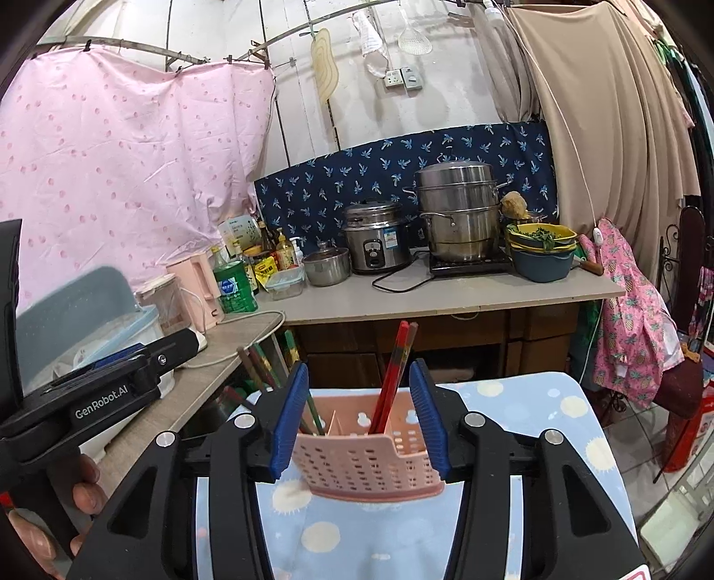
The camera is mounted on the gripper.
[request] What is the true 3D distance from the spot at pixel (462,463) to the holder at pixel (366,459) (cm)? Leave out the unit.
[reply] 22.9
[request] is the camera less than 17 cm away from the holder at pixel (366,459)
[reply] no
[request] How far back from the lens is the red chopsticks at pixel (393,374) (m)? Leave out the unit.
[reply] 0.257
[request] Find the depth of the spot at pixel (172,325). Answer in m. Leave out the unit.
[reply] 0.686
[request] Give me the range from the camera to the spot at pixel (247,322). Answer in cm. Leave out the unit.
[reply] 79.6
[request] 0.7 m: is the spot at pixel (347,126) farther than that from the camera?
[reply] yes
